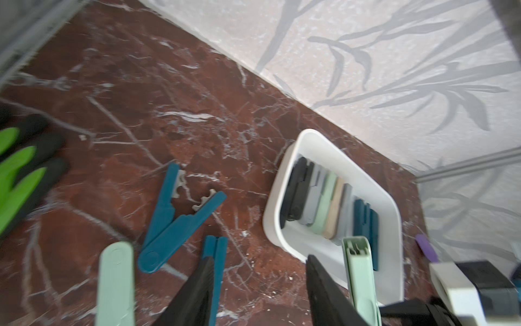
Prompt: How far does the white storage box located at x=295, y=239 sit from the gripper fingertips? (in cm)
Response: 30.7 centimetres.

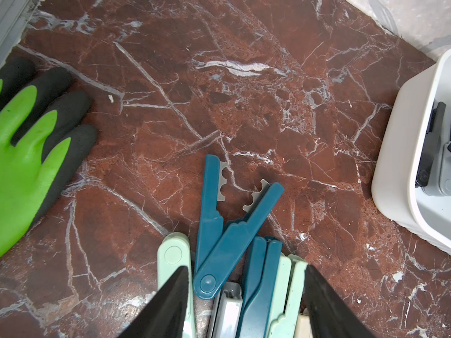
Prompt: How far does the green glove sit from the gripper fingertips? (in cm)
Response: 22.1 centimetres.

